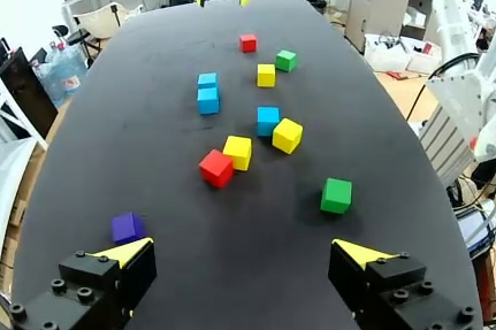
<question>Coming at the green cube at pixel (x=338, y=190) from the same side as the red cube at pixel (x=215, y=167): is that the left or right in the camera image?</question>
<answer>left</answer>
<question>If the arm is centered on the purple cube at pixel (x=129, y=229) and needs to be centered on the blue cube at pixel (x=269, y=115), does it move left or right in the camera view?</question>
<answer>right</answer>
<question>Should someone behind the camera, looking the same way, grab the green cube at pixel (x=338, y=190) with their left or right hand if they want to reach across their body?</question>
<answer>left</answer>
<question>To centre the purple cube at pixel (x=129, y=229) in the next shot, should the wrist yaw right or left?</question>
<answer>left</answer>
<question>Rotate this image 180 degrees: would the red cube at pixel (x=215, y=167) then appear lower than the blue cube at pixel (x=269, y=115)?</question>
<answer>no</answer>
